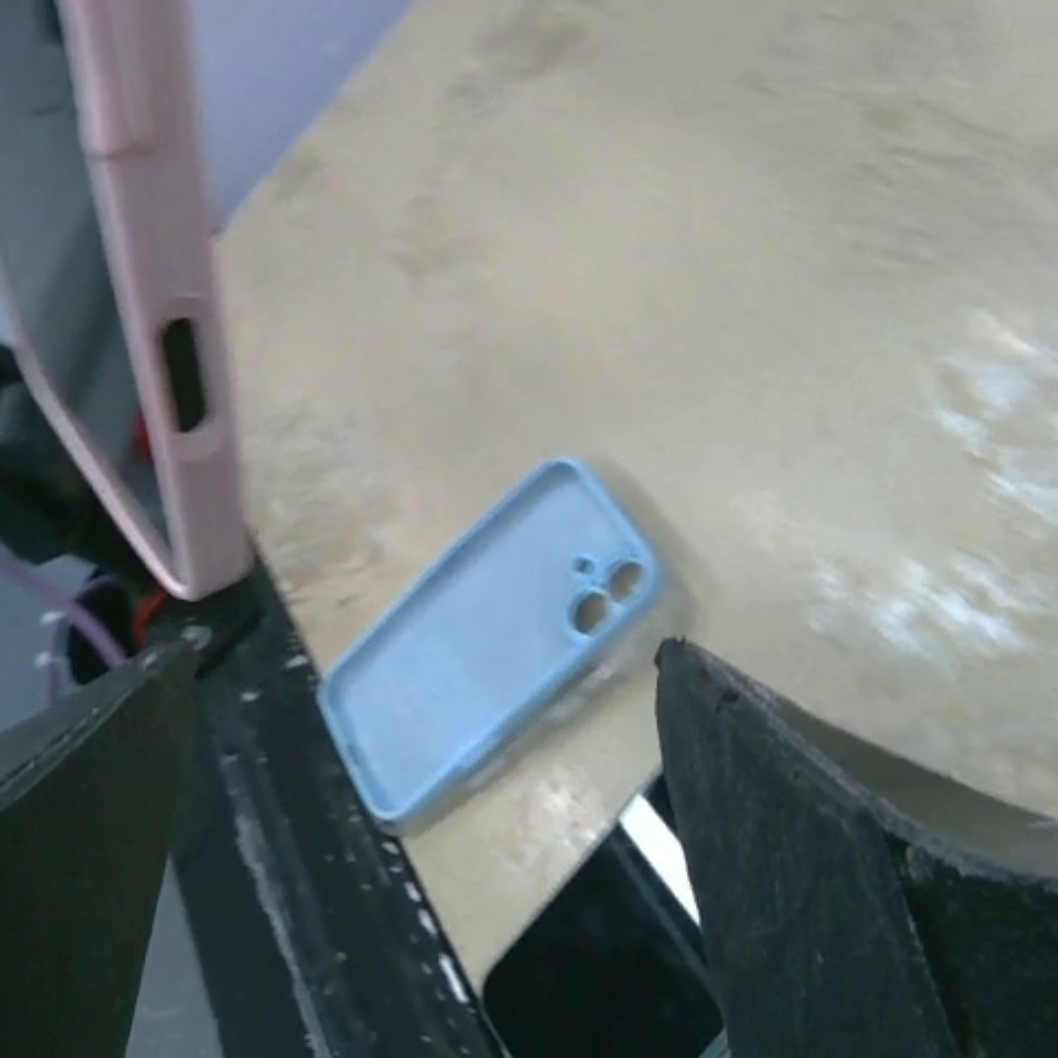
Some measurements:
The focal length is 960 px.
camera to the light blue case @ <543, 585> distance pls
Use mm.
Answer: Estimated at 372 mm.
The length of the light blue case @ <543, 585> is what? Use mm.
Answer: About 154 mm.
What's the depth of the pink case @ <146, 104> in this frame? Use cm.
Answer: Its depth is about 9.9 cm.
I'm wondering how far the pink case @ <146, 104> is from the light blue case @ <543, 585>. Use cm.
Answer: Looks like 29.0 cm.
